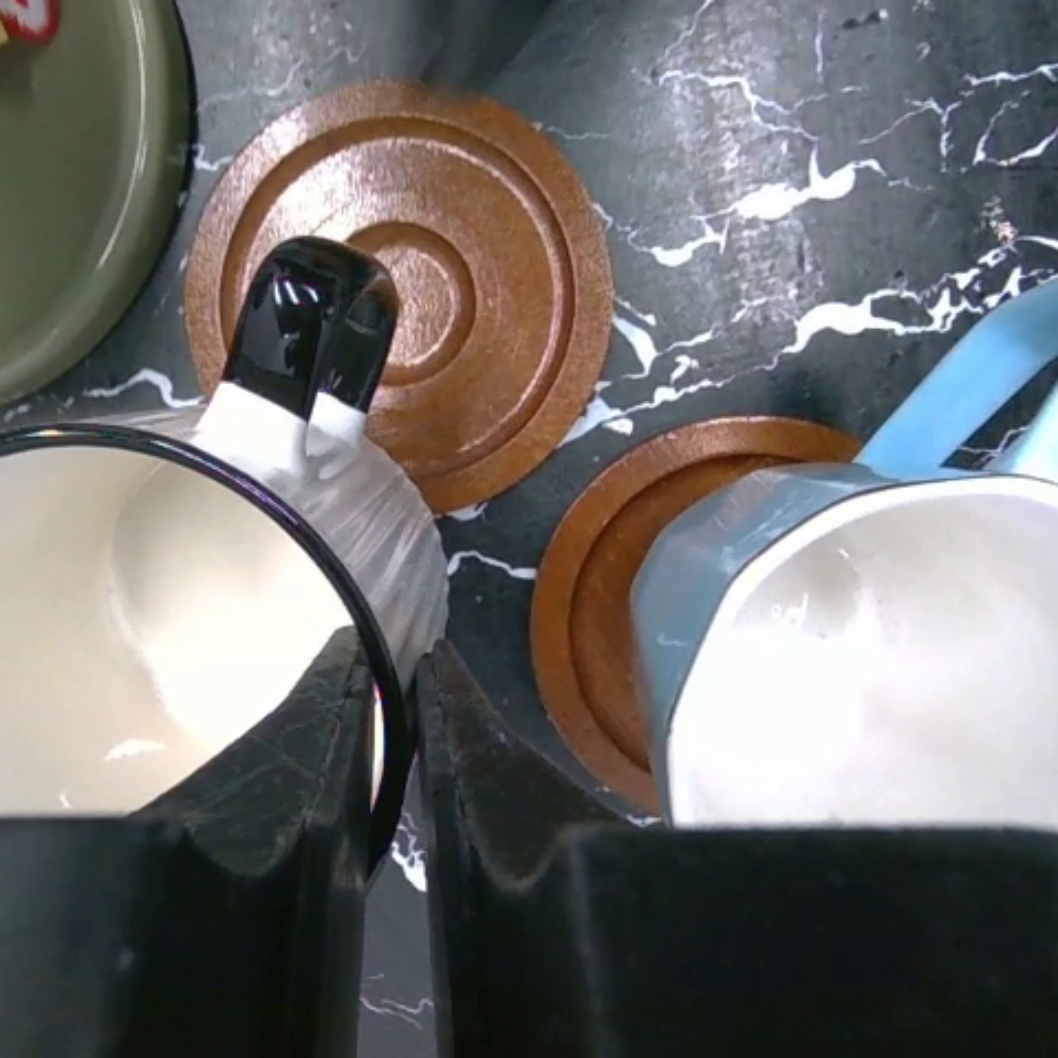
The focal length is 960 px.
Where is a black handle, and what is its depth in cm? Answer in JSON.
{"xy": [314, 331], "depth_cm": 13.0}
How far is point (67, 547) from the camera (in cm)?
16.3
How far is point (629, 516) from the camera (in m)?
0.244
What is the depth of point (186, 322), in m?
0.260
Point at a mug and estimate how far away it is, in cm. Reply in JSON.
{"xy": [944, 651], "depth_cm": 19.8}
